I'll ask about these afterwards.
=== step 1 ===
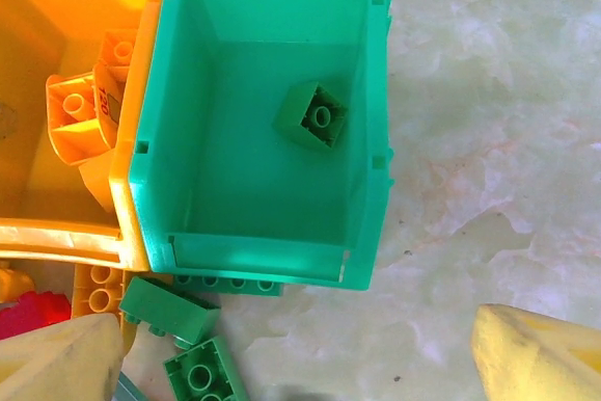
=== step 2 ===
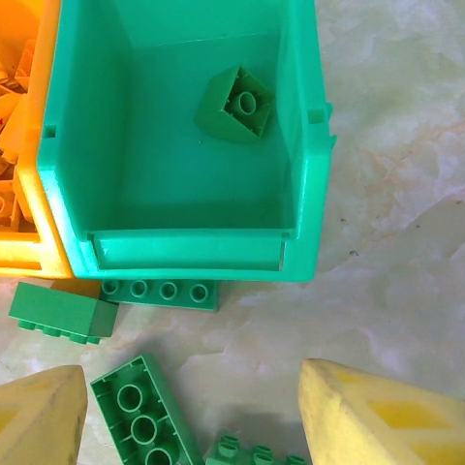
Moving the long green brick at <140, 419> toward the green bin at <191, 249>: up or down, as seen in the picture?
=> up
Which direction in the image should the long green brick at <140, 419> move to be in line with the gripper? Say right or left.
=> right
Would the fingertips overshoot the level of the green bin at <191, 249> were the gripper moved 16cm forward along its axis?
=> yes
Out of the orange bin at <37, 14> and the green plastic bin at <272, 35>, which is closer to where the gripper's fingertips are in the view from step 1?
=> green plastic bin
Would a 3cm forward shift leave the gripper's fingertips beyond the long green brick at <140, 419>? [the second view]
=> no
